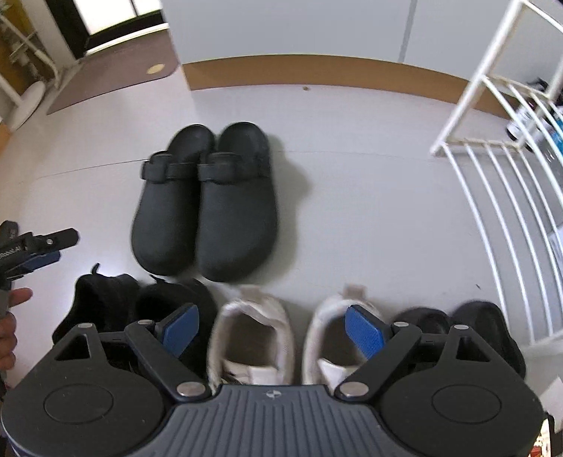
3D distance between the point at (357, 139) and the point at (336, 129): 4.5 cm.
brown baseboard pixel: (315, 82)
